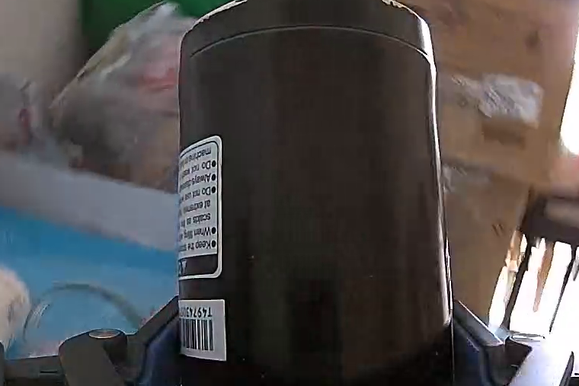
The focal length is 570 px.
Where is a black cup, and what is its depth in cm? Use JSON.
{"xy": [313, 195], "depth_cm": 9.8}
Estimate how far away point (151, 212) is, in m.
0.593
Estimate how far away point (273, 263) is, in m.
0.097
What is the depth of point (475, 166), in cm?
54.6
